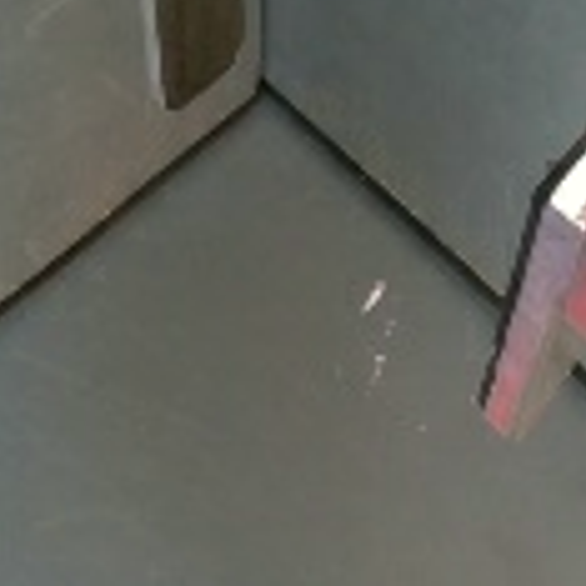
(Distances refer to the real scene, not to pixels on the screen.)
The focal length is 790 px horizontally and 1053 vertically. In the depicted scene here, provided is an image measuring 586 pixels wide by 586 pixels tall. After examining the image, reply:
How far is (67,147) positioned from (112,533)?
147mm

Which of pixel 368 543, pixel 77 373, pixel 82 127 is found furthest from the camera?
pixel 82 127

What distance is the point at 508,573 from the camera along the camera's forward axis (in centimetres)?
30.5

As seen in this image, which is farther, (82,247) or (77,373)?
(82,247)

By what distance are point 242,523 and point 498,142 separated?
0.179 m

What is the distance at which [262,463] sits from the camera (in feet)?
1.084

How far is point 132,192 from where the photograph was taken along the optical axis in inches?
15.85

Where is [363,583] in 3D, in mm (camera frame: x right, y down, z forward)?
(27, 86, 303)

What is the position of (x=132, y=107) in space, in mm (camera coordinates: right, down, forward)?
(-80, -69, 399)

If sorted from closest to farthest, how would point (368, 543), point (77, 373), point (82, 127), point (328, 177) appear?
point (368, 543) → point (77, 373) → point (82, 127) → point (328, 177)

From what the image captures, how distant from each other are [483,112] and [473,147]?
0.51 inches

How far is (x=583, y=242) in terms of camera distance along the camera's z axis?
0.112 metres

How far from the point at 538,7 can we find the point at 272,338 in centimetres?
16.5

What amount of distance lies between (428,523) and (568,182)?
0.220 metres

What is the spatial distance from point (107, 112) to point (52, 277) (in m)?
0.067

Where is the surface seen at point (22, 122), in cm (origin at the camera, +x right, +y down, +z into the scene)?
(-12.6, -5.9, 37.0)

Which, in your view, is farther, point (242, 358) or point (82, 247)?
point (82, 247)

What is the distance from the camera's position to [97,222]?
0.393 m

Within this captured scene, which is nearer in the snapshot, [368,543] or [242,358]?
[368,543]

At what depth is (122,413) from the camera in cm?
34.3

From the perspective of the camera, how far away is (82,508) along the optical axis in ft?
1.046

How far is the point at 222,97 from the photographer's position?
42.9 cm

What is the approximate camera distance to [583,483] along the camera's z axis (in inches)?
12.82
